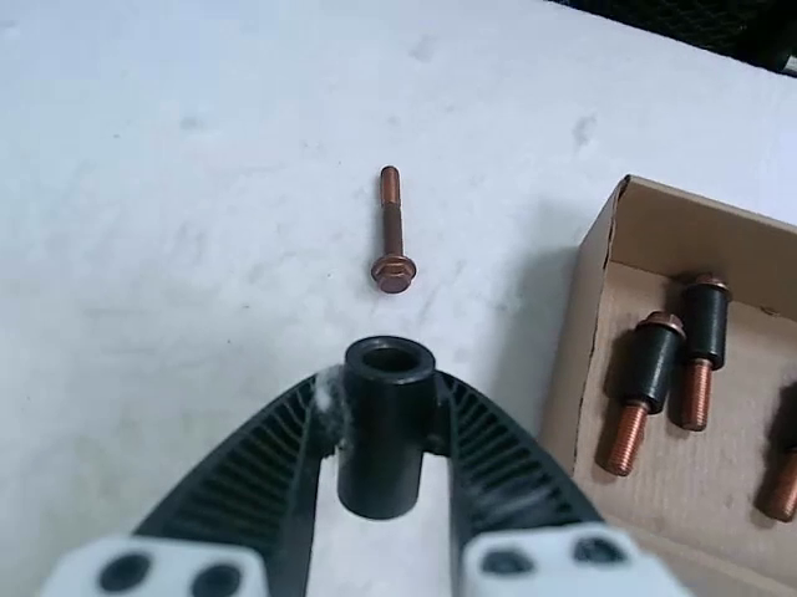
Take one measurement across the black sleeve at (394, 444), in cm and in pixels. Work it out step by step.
Actual size ~ 4.1 cm
Endpoints: (391, 517), (399, 337)
Size in pixels = sqrt((399 - 391)**2 + (517 - 337)**2) = 180 px
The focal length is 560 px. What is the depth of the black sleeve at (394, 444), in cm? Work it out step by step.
Depth = focal length * actual size / size in pixels = 560 * 4.1 / 180 = 12.8 cm
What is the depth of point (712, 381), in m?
0.249
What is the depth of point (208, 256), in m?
0.266
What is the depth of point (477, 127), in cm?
33.6
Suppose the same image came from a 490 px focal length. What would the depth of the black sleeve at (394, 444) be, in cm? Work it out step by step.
Depth = focal length * actual size / size in pixels = 490 * 4.1 / 180 = 11.2 cm
